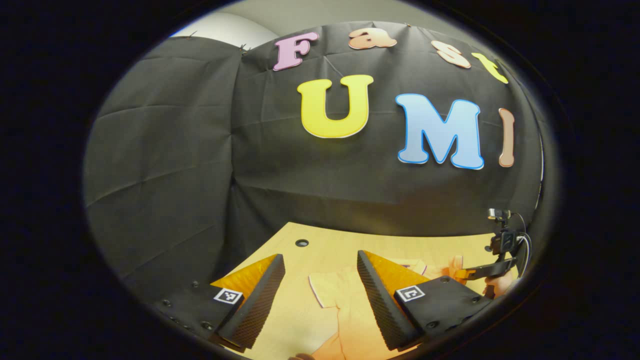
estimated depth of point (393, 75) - 535 millimeters
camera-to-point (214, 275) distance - 681 millimeters
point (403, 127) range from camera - 568 millimeters
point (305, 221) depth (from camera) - 770 millimeters
